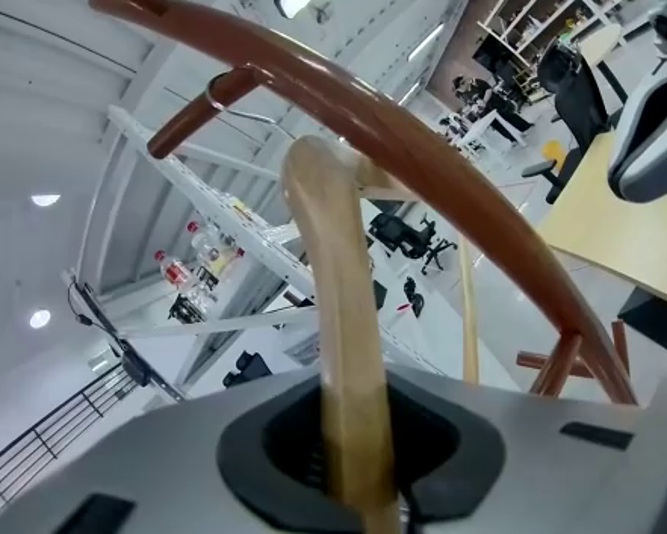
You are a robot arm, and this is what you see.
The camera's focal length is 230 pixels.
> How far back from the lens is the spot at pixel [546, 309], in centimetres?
11.6 centimetres
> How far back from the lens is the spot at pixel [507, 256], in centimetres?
10.9 centimetres
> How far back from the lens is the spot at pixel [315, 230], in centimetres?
10.9 centimetres
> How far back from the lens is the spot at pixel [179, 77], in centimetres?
113.6 centimetres
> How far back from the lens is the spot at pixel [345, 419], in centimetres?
8.1 centimetres
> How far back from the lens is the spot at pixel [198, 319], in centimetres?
76.1 centimetres
